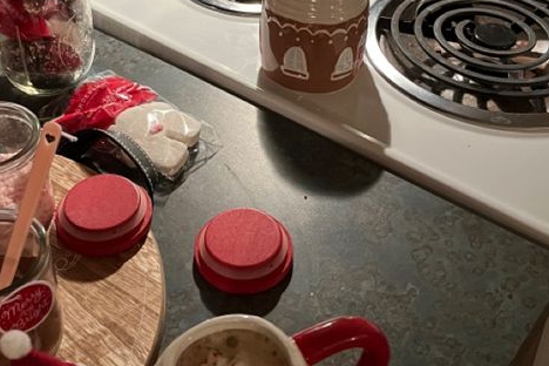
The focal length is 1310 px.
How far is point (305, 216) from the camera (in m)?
0.861
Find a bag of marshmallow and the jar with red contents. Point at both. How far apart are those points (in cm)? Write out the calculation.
Bag of marshmallow: pixel (137, 129), depth ≈ 90.0 cm
Jar with red contents: pixel (39, 8), depth ≈ 93.3 cm
Difference across the image ≈ 11.1 cm
Depth difference = 93.3 - 90.0 = 3.3 cm
Distance = sqrt(difference across the image^2 + depth difference^2) = sqrt(11.1^2 + 3.3^2) = 11.6 cm
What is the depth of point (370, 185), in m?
0.886
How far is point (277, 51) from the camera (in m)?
0.942
